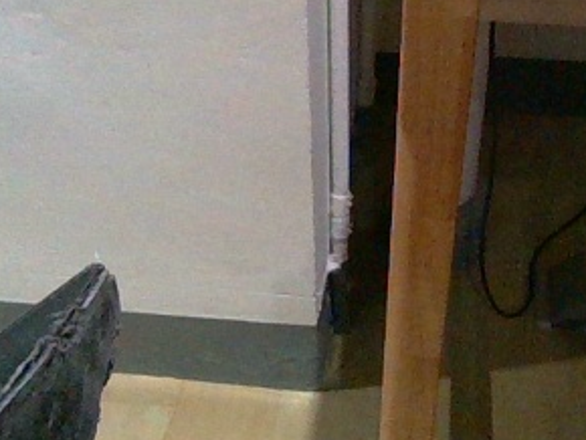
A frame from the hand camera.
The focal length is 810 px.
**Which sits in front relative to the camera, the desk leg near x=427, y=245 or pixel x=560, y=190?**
Should be the desk leg near x=427, y=245.

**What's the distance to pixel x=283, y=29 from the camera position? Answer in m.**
Approximately 0.730 meters.

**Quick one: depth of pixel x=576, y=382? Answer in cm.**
Depth: 101.5 centimeters.

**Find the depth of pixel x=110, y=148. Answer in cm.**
Looks like 83.4 centimeters.

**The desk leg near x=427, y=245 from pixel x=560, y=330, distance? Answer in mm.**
That's roughly 681 millimeters.

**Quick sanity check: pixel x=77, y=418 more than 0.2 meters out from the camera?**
No.

